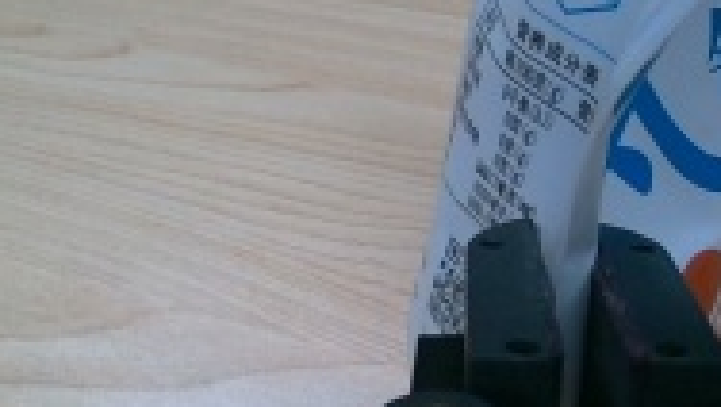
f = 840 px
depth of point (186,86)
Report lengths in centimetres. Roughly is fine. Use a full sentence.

The z-distance from the camera to point (186,86) is 28 cm.

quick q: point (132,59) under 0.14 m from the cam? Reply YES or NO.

NO

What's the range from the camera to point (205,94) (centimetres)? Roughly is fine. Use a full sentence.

The distance from the camera to point (205,94) is 28 cm.

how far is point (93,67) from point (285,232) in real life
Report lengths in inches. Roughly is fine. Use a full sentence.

The straight-line distance between point (285,232) and point (93,67) is 4 in.

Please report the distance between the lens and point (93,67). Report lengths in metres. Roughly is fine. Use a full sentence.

Point (93,67) lies at roughly 0.29 m from the camera.

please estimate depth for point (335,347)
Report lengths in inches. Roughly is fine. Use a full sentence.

Looking through the camera, point (335,347) is about 8 in away.

